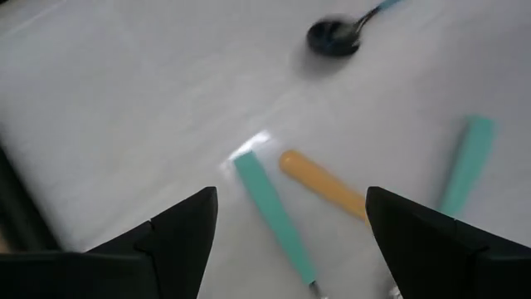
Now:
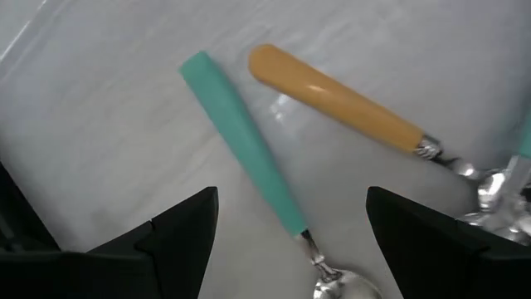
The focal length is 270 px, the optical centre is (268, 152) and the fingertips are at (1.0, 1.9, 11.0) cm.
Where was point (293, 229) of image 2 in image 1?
[305, 278]
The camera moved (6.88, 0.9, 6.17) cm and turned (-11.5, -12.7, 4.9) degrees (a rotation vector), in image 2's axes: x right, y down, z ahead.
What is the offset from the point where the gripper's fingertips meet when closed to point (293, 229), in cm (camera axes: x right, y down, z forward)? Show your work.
Match in image 1: (305, 278)
Lens distortion: small
Without the rotation = (305, 278) rotated by (11.5, 12.7, -4.9) degrees = (373, 216)
Parallax in x = 373 - 293 = 80 px
Pixels from centre = 373 - 268 = 105 px
Depth = (focal length · move right - pixels from centre · move ahead) / parallax = (270 · 6.88 - 105 · 6.17) / 80 = (1857.6 - 647.85) / 80 = 1209.75 / 80 = 15.1 cm
Right of the camera = (x - centre x) · depth / focal length = (293 - 268) · 15.1 / 270 = 1.4 cm
Down from the camera = (y - centre y) · depth / focal length = (229 - 152) · 15.1 / 270 = 4.3 cm
Offset = (right, down, depth) - fingertips = (1.4, 4.3, 15.1) - (1.0, 1.9, 11.0) = (0.4, 2.4, 4.1) cm
Would the fingertips close on that exact spot? no
